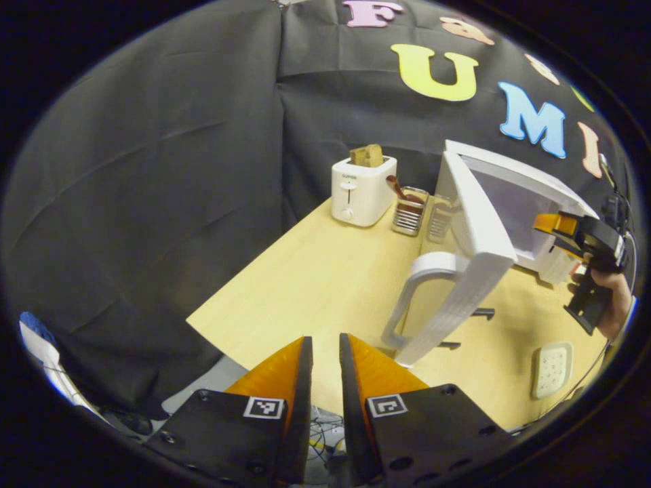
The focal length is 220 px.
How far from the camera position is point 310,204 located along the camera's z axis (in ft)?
3.409

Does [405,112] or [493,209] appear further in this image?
[405,112]

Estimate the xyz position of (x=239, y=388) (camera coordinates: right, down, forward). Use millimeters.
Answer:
(-40, 77, 75)

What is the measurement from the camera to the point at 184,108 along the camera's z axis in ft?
1.265

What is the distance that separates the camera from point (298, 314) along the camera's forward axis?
35.2cm

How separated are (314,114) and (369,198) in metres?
0.556

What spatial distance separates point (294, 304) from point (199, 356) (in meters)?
0.870

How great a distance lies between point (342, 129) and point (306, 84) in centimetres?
28.5

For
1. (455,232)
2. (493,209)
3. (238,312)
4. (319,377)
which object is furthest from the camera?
(238,312)

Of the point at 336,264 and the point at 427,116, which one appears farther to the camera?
the point at 427,116

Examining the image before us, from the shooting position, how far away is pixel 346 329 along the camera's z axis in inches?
12.92

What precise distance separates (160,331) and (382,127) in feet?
4.041

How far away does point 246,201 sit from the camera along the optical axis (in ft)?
2.518

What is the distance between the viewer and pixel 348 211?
1.798ft

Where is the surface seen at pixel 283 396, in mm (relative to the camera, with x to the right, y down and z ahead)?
(-18, 77, 72)

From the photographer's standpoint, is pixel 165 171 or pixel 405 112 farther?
pixel 405 112

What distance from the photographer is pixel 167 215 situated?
1.660ft

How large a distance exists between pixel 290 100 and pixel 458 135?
69.8cm

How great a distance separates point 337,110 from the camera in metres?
0.712

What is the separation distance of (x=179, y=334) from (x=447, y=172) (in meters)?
1.030

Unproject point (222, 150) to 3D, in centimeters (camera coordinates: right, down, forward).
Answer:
(-32.8, -34.6, 58.0)

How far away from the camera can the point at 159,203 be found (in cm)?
47.0

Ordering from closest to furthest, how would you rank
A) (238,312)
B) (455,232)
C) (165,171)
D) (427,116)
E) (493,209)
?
(493,209) < (455,232) < (238,312) < (165,171) < (427,116)
